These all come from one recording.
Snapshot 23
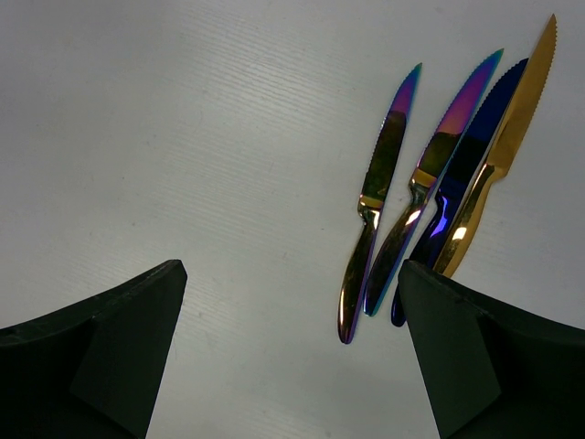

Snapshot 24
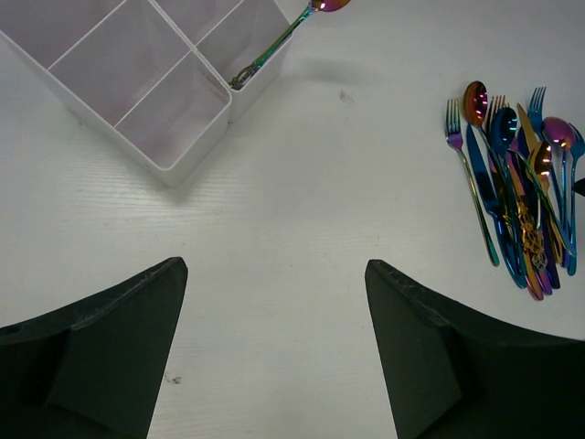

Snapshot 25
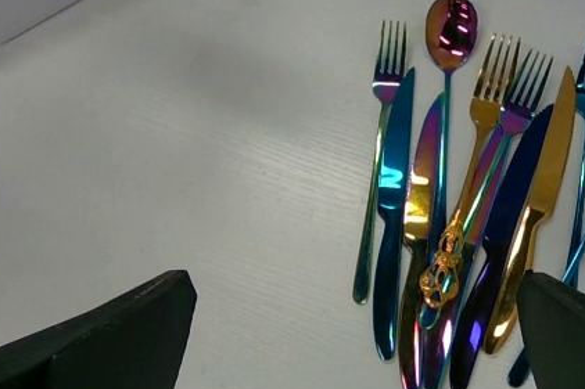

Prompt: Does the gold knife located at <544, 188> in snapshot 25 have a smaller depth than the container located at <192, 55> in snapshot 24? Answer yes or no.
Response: No

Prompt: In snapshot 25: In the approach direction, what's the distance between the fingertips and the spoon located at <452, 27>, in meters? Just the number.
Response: 0.28

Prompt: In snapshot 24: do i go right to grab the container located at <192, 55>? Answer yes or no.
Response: No

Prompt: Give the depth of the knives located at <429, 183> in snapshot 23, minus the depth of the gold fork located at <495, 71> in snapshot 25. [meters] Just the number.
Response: -0.14

